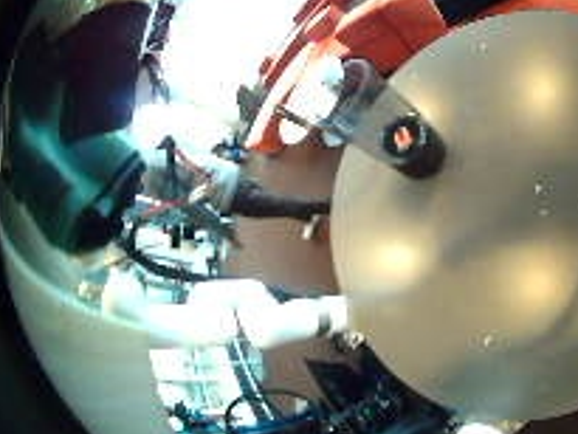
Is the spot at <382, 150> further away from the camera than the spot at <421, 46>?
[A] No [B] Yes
[A]
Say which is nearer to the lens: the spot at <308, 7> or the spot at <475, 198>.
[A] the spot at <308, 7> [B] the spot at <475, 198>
[B]
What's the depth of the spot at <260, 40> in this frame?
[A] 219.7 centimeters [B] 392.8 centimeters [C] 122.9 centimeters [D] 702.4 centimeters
[B]
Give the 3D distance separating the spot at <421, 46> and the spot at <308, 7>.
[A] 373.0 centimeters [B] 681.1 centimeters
[A]
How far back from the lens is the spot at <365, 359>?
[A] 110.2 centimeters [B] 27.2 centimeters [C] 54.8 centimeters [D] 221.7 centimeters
[C]
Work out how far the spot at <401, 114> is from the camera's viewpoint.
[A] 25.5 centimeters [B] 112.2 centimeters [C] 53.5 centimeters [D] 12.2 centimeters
[A]
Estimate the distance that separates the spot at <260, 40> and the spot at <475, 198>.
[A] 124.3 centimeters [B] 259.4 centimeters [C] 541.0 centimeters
[C]
